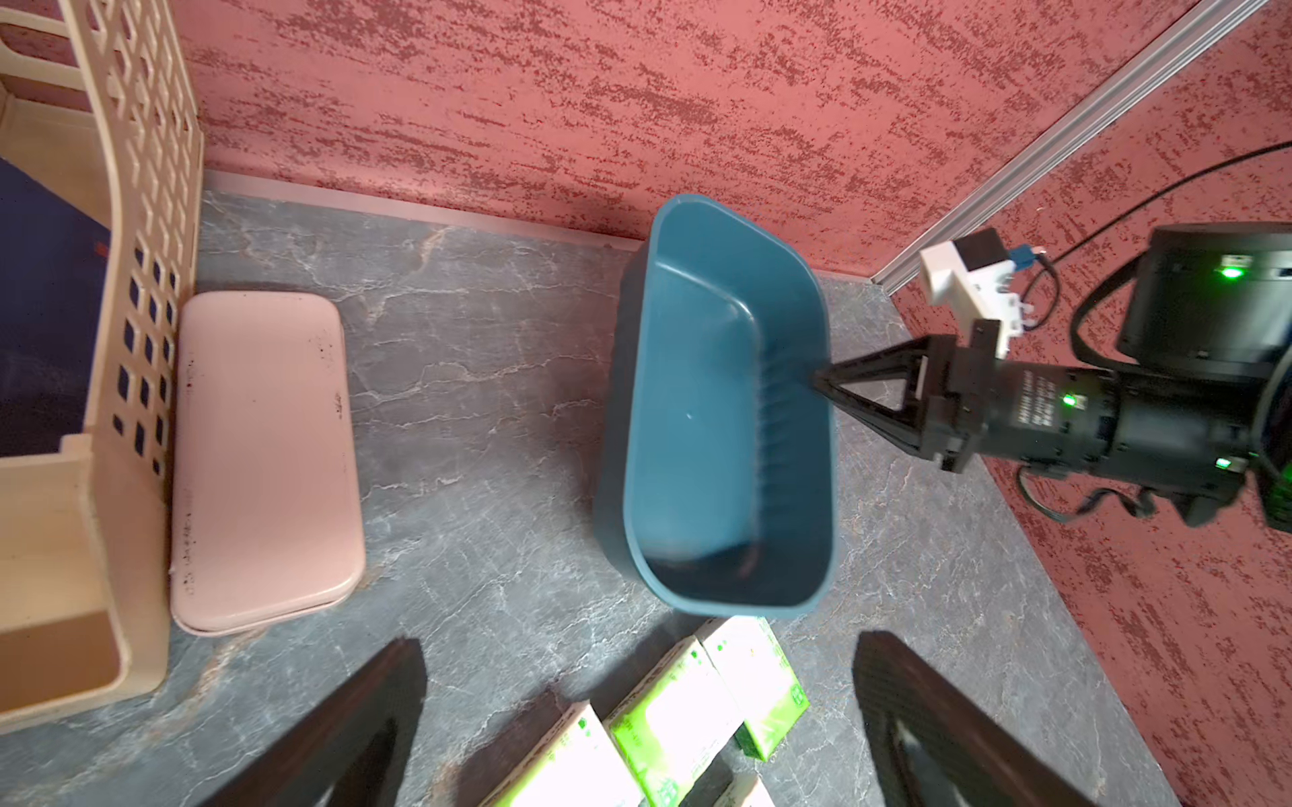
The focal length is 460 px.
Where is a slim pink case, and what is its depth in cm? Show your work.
Pixel: (266, 522)
Edge pixels: (267, 292), (267, 623)
Size in pixels = 623 - 292 = 331 px
True size ≈ 16.3 cm
Depth = focal length * true size / size in pixels = 460 * 16.3 / 331 = 22.7 cm
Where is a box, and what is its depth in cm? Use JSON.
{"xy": [572, 769], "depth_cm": 22.4}
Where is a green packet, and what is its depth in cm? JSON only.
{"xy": [737, 640], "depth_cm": 29.9}
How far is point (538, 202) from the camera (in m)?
0.437
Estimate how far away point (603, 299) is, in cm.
42.1
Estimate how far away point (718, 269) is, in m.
0.357
